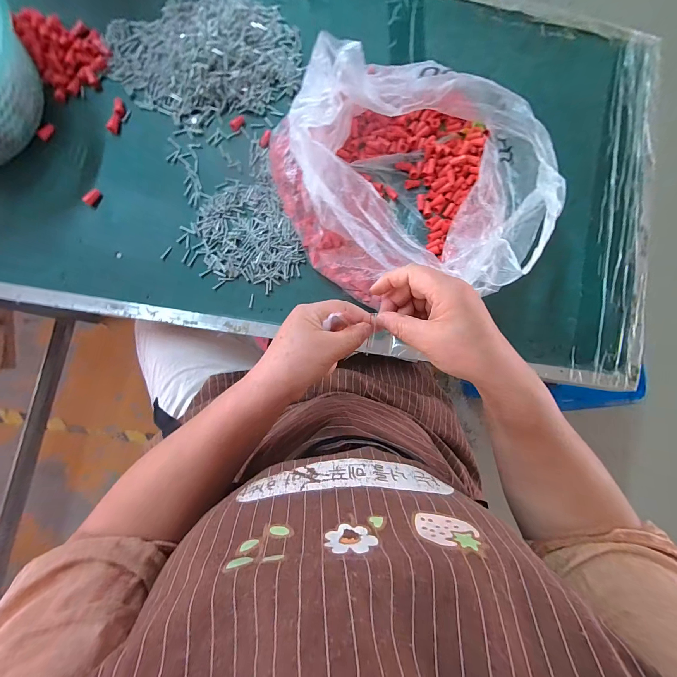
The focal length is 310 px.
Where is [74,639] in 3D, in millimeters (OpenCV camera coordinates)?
(-147, 167, 172)

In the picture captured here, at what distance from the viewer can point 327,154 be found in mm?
327

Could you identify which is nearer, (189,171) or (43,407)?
(189,171)

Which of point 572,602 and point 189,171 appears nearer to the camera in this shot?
point 572,602

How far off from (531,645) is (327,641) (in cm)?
10.3

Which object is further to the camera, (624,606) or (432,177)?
(432,177)

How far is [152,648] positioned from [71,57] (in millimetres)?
659

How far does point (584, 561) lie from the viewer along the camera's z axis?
241mm

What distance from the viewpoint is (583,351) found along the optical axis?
0.486 metres

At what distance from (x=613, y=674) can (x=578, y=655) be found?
0.042 ft

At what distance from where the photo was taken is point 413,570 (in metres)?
0.155

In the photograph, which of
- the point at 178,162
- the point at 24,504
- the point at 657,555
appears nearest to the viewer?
the point at 657,555

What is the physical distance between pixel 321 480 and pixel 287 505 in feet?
0.101

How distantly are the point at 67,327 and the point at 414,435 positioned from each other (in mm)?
1173

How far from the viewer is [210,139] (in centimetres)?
44.4

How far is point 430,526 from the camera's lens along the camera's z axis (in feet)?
0.655

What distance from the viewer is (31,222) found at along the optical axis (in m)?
0.430

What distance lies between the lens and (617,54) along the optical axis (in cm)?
52.0

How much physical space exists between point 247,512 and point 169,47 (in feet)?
1.968

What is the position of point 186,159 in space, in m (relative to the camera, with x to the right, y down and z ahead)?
(-0.218, -0.257, 0.437)

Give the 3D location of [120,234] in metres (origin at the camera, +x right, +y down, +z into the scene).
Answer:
(-0.307, -0.146, 0.429)

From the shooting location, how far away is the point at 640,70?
1.701 ft

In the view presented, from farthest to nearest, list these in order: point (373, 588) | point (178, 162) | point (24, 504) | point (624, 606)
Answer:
point (24, 504), point (178, 162), point (624, 606), point (373, 588)
